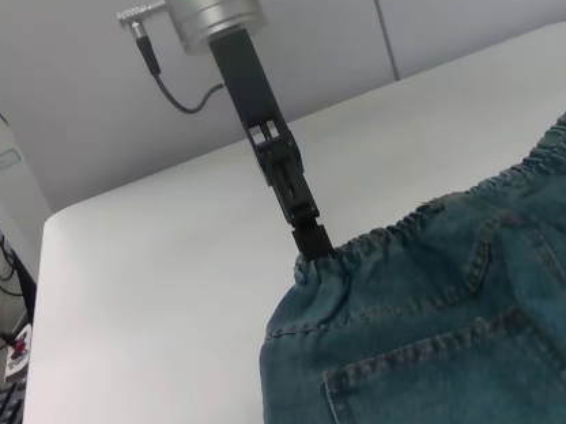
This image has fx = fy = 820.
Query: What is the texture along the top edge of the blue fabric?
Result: The top edge is gathered into many small wrinkles and puckers.
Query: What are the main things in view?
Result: A robot arm with a black gripper, a denim garment, a white table and a cable
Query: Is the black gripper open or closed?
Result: The gripper looks closed, pinching the edge of the fabric.
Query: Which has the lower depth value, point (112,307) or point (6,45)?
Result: Point (112,307).
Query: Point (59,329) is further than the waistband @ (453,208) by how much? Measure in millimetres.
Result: 82 mm.
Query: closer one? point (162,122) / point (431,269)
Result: Point (431,269).
